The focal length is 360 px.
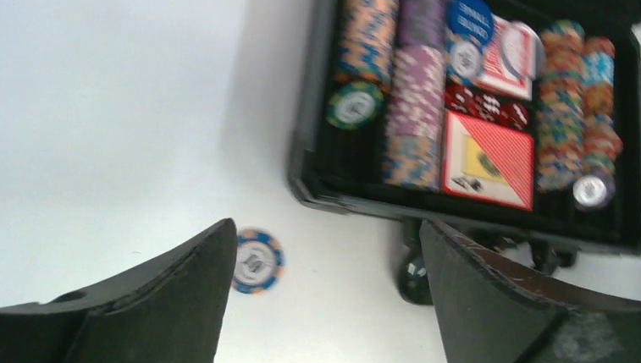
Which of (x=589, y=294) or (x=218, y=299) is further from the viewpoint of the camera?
(x=218, y=299)

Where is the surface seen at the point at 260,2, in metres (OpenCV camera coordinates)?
(-0.044, -0.131, 0.268)

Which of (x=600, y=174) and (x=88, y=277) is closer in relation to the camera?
(x=88, y=277)

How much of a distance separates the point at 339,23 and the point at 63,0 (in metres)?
0.171

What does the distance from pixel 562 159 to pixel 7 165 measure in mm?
385

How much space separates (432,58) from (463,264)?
7.66 inches

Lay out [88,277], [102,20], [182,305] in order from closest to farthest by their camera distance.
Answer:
[182,305] → [88,277] → [102,20]

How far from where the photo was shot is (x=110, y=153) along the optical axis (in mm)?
222

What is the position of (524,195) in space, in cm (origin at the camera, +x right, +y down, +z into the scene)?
(16.8, 1.2, 29.2)

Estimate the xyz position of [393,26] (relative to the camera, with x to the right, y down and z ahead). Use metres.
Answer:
(0.052, -0.110, 0.256)

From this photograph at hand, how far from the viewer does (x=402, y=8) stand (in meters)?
0.270

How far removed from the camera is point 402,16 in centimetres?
26.8

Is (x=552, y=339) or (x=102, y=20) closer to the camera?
(x=552, y=339)

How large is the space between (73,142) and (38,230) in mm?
53

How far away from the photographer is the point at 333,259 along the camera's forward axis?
0.851 feet

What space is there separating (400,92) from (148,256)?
7.70 inches

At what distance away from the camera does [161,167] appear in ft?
0.756

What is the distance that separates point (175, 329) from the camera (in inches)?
3.59

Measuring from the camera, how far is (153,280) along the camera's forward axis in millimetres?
87

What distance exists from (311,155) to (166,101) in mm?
104

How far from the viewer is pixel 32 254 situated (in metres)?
0.202

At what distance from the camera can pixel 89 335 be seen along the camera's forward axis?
6.0 centimetres

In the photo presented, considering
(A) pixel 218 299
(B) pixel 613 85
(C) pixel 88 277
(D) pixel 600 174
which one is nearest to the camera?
(A) pixel 218 299
